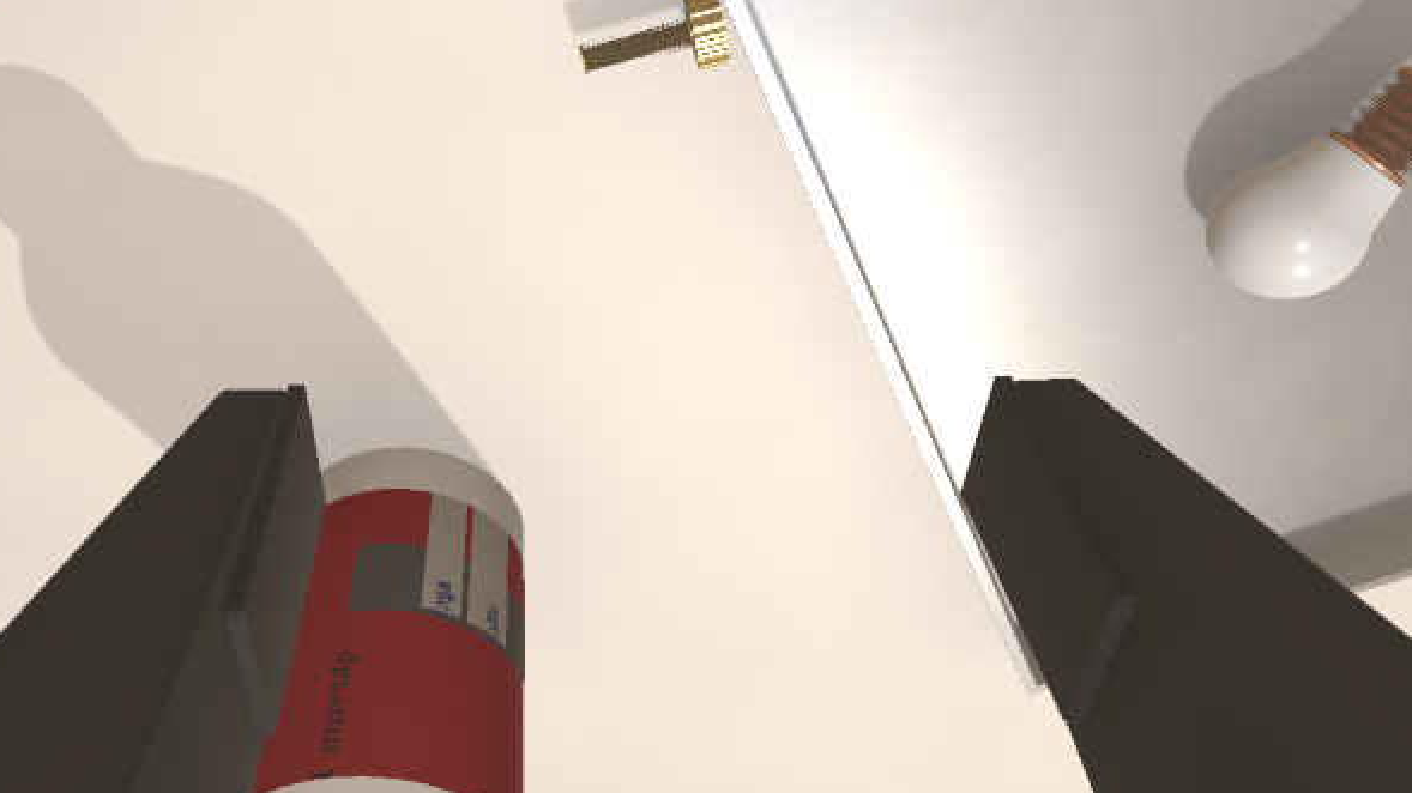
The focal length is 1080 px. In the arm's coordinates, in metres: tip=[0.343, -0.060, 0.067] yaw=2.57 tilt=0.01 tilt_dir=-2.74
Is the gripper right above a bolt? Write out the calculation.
Bolt: pixel (670, 37)
Going straight down, the gripper lands at: (587, 13)
Offset right in the image ≈ 0.016 m
Offset up in the image ≈ -0.002 m
Image right, in the arm's axes = (cos(yaw), sin(yaw)) = (cos(2.57), sin(2.57)) = (-0.841, 0.541)
Image up, in the arm's axes = (-sin(yaw), cos(yaw)) = (-0.541, -0.841)
Move = offset right * image right + offset up * image up = 0.016 * (-0.841, 0.541) + (-0.002) * (-0.541, -0.841) = (-0.012, 0.010) m
New position = tip + move = (0.343, -0.060) + (-0.012, 0.010) = (0.331, -0.050) m
Distance to move = sqrt((-0.012)^2 + 0.010^2) = 0.016 m
Lined up (within 0.02 m)? 0.016 < 0.02, so yes
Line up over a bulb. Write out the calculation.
Bulb: pixel (1329, 192)
Going straight down, the gripper lands at: (587, 13)
Offset right in the image ≈ 0.143 m
Offset up in the image ≈ -0.028 m
Image right, in the arm's axes = (cos(yaw), sin(yaw)) = (cos(2.57), sin(2.57)) = (-0.841, 0.541)
Image up, in the arm's axes = (-sin(yaw), cos(yaw)) = (-0.541, -0.841)
Move = offset right * image right + offset up * image up = 0.143 * (-0.841, 0.541) + (-0.028) * (-0.541, -0.841) = (-0.105, 0.101) m
New position = tip + move = (0.343, -0.060) + (-0.105, 0.101) = (0.238, 0.041) m
Distance to move = sqrt((-0.105)^2 + 0.101^2) = 0.146 m
Lined up before moving (within 0.02 m)? 0.146 >= 0.02, so no
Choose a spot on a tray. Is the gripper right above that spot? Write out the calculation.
Tray: pixel (1149, 51)
Going straight down, the gripper lands at: (587, 13)
Offset right in the image ≈ 0.112 m
Offset up in the image ≈ -0.008 m
Image right, in the arm's axes = (cos(yaw), sin(yaw)) = (cos(2.57), sin(2.57)) = (-0.841, 0.541)
Image up, in the arm's axes = (-sin(yaw), cos(yaw)) = (-0.541, -0.841)
Move = offset right * image right + offset up * image up = 0.112 * (-0.841, 0.541) + (-0.008) * (-0.541, -0.841) = (-0.090, 0.067) m
New position = tip + move = (0.343, -0.060) + (-0.090, 0.067) = (0.253, 0.007) m
Distance to move = sqrt((-0.090)^2 + 0.067^2) = 0.112 m
Lined up (within 0.02 m)? 0.112 >= 0.02, so no
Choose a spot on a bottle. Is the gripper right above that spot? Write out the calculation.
Bottle: pixel (401, 695)
Going straight down, the gripper lands at: (587, 13)
Offset right in the image ≈ -0.038 m
Offset up in the image ≈ -0.111 m
Image right, in the arm's axes = (cos(yaw), sin(yaw)) = (cos(2.57), sin(2.57)) = (-0.841, 0.541)
Image up, in the arm's axes = (-sin(yaw), cos(yaw)) = (-0.541, -0.841)
Move = offset right * image right + offset up * image up = -0.038 * (-0.841, 0.541) + (-0.111) * (-0.541, -0.841) = (0.092, 0.073) m
New position = tip + move = (0.343, -0.060) + (0.092, 0.073) = (0.435, 0.013) m
Distance to move = sqrt(0.092^2 + 0.073^2) = 0.117 m
Lined up (within 0.02 m)? 0.117 >= 0.02, so no
